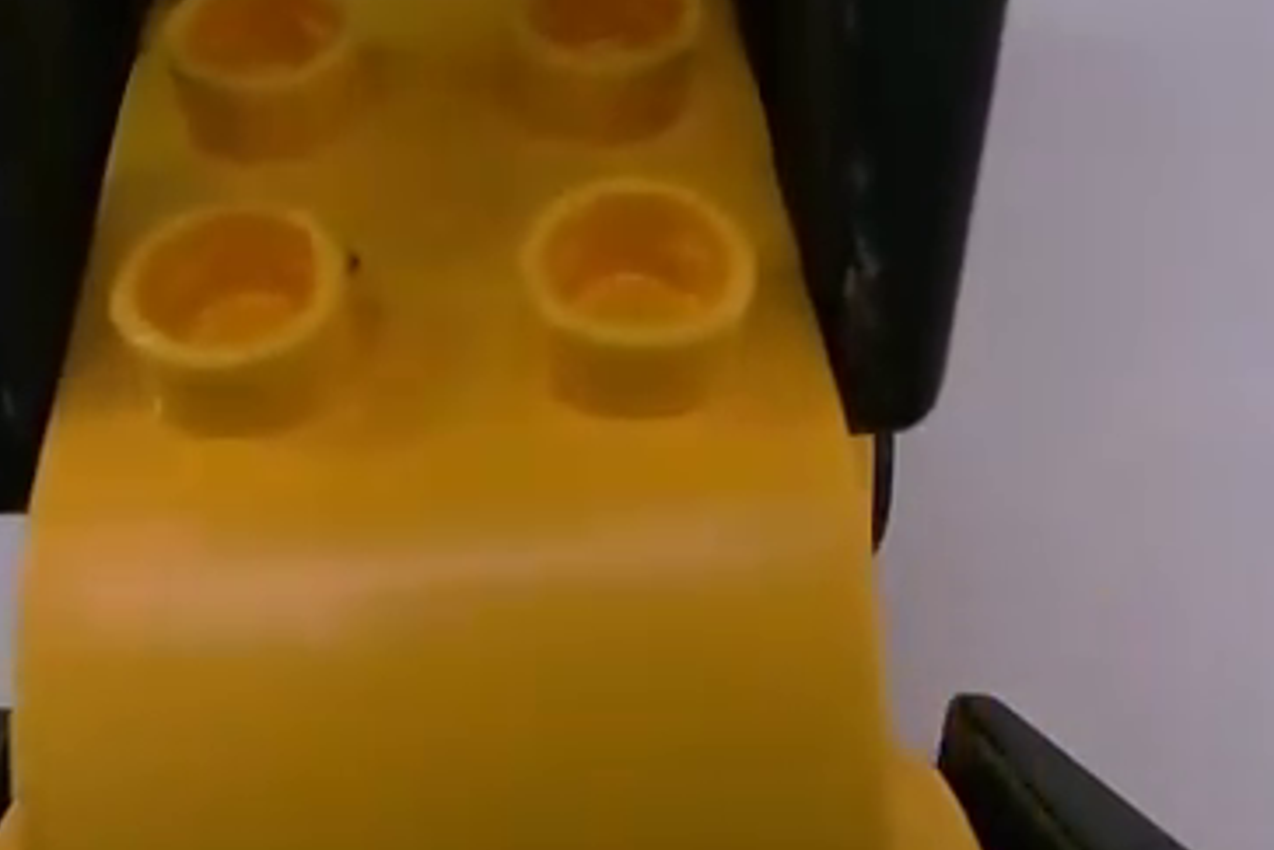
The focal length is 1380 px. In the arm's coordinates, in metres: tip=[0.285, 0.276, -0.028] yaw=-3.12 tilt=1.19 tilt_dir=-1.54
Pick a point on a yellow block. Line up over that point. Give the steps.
Yellow block: pixel (453, 687)
Going straight down, the gripper lands at: (494, 784)
Gap right in the image ≈ 0.000 m
Gap up in the image ≈ -0.012 m, after correcting for the viewing angle (in raw pixels, the point is above the landing spot)
Image right, in the arm's axes = (cos(yaw), sin(yaw)) = (cos(-3.12), sin(-3.12)) = (-1.000, -0.022)
Image up, in the arm's axes = (-sin(yaw), cos(yaw)) = (0.022, -1.000)
Move = gap right * image right + gap up * image up = 0.000 * (-1.000, -0.022) + (-0.012) * (0.022, -1.000) = (0.000, 0.012) m
New position = tip + move = (0.285, 0.276) + (0.000, 0.012) = (0.285, 0.288) m
Distance to move = sqrt(0.000^2 + 0.012^2) = 0.012 m
Lined up before the move (within 0.02 m)? 0.012 < 0.02, so yes
